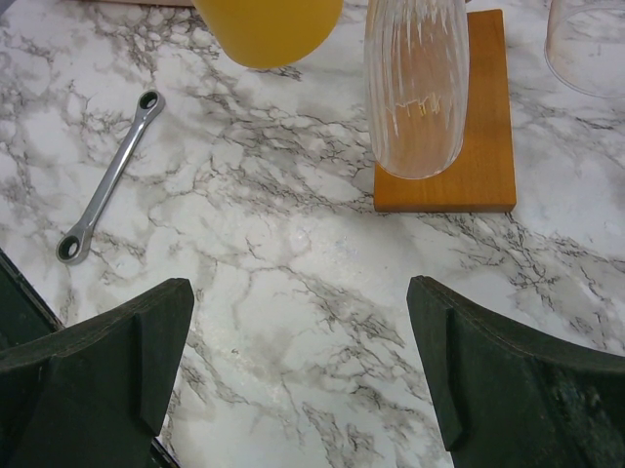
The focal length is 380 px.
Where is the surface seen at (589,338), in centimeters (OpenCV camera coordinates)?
(21.3, 8.0, 29.5)

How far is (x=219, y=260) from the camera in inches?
15.42

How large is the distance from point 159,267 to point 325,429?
0.233m

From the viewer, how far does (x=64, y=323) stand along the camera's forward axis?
41.3 centimetres

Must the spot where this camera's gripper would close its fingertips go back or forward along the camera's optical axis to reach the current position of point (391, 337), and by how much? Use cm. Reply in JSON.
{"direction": "forward", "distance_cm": 18.1}

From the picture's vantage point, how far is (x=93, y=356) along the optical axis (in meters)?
0.083

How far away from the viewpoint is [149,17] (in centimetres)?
53.4

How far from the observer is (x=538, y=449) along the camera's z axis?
0.068 meters

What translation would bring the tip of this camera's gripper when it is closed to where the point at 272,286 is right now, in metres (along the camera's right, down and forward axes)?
(-0.034, 0.029, 0.221)

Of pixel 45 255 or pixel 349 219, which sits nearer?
pixel 349 219

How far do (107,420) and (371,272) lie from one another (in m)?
0.281

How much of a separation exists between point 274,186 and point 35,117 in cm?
38.6

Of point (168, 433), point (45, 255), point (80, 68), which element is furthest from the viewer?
point (80, 68)

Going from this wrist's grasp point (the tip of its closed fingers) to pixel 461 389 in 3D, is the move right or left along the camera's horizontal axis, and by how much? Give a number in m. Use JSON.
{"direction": "right", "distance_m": 0.044}

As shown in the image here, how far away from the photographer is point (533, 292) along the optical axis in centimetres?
31.4

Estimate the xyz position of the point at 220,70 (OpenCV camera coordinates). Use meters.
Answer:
(-0.117, -0.205, 0.471)

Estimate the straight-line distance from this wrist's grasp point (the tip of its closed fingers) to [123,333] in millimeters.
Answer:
68

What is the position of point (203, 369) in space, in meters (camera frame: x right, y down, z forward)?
(-0.105, 0.126, 0.361)

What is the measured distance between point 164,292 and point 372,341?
242 mm

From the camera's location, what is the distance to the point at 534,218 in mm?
331

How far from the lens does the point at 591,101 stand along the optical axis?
35.1 centimetres

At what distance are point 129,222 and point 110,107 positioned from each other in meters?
0.176

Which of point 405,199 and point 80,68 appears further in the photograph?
point 80,68

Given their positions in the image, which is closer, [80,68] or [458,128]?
[458,128]

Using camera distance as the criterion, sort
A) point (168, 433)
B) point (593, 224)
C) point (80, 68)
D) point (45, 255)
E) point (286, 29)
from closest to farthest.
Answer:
point (286, 29), point (593, 224), point (168, 433), point (45, 255), point (80, 68)

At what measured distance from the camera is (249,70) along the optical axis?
46.0 cm

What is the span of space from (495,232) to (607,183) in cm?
10.2
